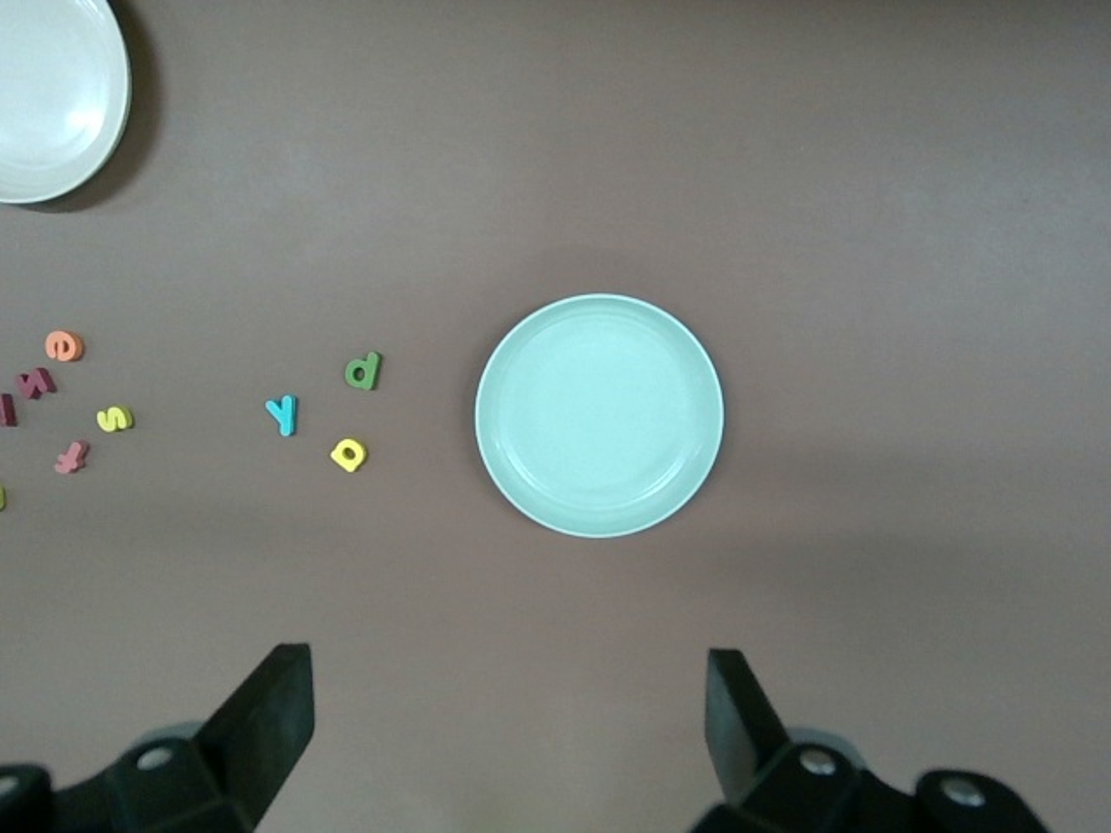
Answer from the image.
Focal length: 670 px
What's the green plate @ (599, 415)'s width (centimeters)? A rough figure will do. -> roughly 20 centimeters
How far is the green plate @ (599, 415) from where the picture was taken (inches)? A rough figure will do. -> 22 inches, roughly.
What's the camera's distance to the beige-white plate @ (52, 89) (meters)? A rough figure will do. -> 0.53 meters.
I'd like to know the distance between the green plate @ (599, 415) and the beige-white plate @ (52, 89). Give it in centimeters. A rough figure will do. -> It comes to 51 centimeters.
